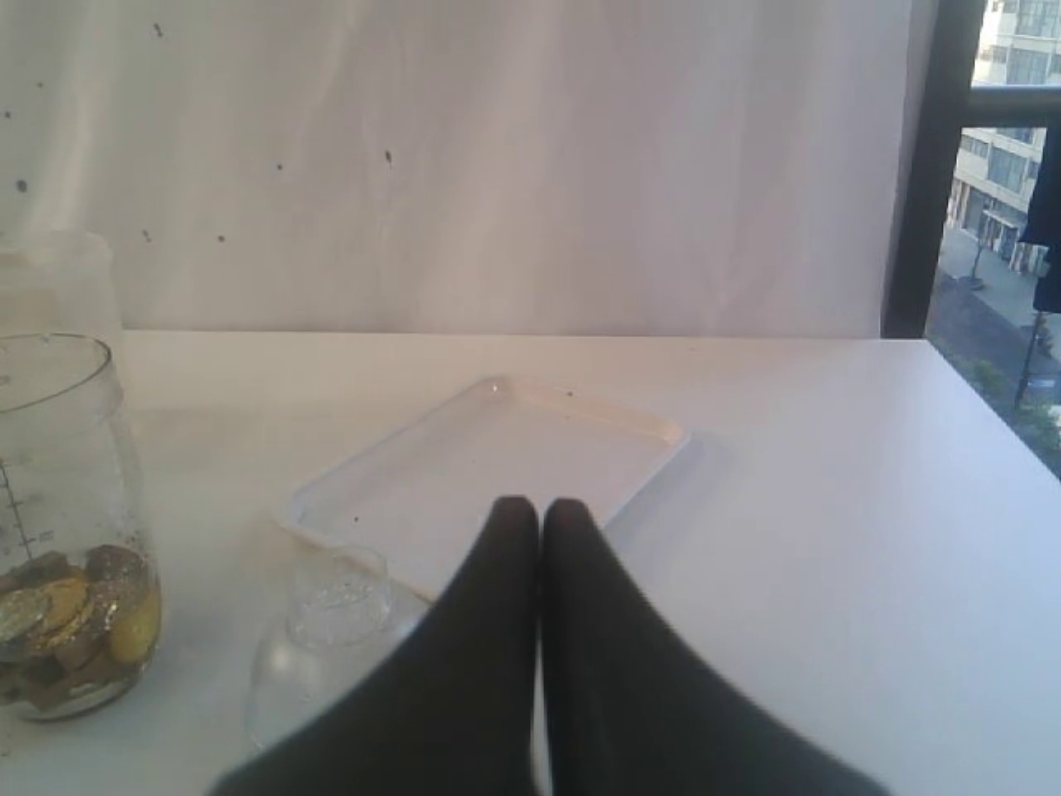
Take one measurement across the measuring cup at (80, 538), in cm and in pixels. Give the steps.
Real span ~ 16.2 cm
Opposite edges: (80, 337), (80, 712)
Span in pixels = 712 - 337 = 375 px
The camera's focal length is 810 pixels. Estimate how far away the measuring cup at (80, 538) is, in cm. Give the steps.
Depth = focal length * real span / span in pixels = 810 * 16.2 / 375 = 35.0 cm
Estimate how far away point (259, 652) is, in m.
0.35
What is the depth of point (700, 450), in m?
0.56
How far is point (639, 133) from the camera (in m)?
0.68
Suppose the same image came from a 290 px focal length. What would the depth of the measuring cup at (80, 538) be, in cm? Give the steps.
Depth = focal length * real span / span in pixels = 290 * 16.2 / 375 = 12.5 cm
